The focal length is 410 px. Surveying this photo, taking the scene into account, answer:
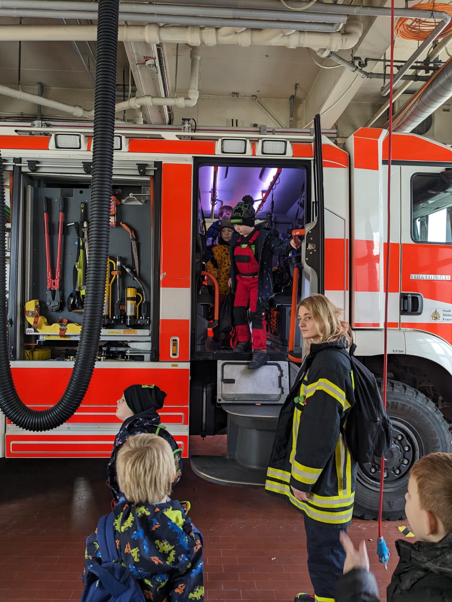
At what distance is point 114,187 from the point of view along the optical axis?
426 centimetres

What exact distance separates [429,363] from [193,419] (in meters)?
2.17

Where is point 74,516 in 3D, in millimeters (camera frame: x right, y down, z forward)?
(-1268, 1808, 3459)

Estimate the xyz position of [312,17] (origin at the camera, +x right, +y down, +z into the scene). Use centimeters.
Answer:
(84, -275, 399)

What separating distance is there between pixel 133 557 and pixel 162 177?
2.92 metres

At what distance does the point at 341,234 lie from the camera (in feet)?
11.5

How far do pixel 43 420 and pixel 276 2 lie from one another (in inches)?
166

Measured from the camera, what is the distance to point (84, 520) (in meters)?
3.38

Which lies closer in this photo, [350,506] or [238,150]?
[350,506]

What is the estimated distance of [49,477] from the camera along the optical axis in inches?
168

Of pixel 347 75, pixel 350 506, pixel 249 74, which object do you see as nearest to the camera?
pixel 350 506

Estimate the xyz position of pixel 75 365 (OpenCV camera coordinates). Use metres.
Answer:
(-0.91, 0.39, 2.48)

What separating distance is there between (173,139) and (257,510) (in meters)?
3.33

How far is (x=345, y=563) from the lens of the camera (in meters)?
1.35

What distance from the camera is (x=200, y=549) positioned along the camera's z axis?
4.83ft

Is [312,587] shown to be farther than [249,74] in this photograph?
No

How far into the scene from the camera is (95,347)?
2482mm

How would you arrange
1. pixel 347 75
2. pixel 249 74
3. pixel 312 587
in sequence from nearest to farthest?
1. pixel 312 587
2. pixel 347 75
3. pixel 249 74

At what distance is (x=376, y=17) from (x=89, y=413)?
218 inches

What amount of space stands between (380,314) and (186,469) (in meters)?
2.66

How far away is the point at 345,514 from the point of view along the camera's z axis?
202 centimetres

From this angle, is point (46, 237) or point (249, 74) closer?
point (46, 237)

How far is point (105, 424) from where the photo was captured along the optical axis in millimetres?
3438
